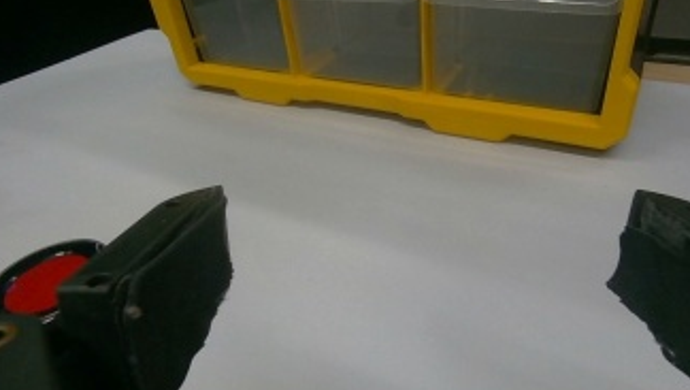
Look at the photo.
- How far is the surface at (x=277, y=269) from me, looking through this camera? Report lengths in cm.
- 24.7 cm
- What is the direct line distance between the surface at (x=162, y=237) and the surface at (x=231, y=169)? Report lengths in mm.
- 266 mm
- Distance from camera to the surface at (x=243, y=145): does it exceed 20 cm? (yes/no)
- Yes
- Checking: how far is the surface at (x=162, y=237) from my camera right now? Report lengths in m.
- 0.076 m
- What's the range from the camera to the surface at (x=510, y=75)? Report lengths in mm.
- 302 mm
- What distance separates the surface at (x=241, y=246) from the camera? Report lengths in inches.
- 10.5 in
